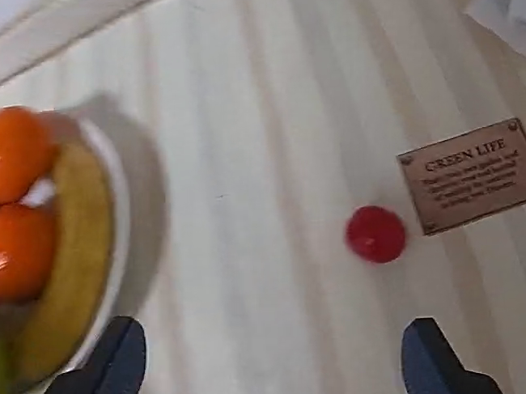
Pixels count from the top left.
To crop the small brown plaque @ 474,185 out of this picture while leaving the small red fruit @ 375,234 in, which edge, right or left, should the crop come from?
Right
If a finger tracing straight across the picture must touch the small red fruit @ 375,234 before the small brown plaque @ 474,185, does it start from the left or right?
Left
